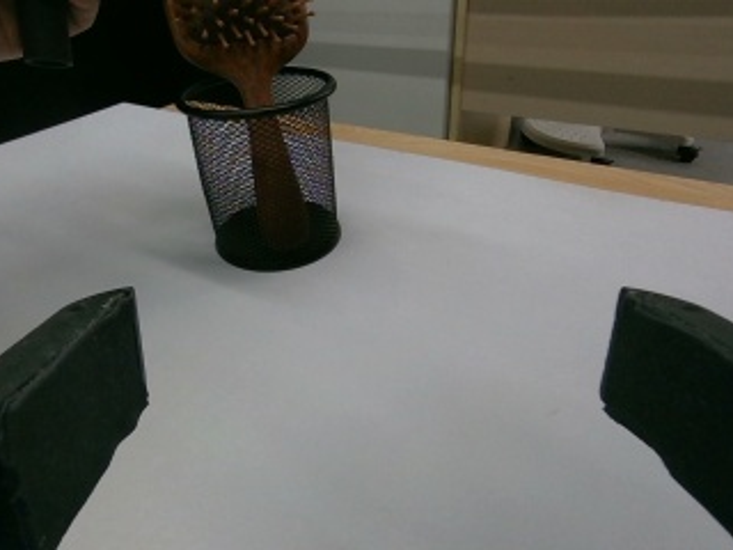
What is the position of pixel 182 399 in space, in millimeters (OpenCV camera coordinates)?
(-83, 56, 217)

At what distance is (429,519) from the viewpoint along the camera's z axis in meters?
0.173

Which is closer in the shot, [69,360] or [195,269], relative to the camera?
[69,360]

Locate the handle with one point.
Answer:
(271,173)

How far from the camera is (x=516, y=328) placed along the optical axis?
25.3cm

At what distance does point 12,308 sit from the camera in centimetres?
27.4

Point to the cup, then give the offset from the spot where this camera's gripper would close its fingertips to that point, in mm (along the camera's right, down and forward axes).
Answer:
(234, 193), offset (-74, -52, 162)

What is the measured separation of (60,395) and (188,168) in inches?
16.09

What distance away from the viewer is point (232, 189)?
27.3 cm

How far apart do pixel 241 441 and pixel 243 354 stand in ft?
0.169

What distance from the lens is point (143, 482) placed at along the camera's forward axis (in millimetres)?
184

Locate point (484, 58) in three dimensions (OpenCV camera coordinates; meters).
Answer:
(0.321, -0.594, 1.390)

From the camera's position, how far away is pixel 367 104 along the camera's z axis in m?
1.596

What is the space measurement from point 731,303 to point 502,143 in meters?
1.845

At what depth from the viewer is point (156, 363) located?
23.6 centimetres

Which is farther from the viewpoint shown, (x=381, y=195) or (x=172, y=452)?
(x=381, y=195)

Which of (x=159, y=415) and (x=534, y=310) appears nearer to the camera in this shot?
(x=159, y=415)

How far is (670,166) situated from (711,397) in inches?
81.40

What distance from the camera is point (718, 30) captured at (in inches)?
43.84
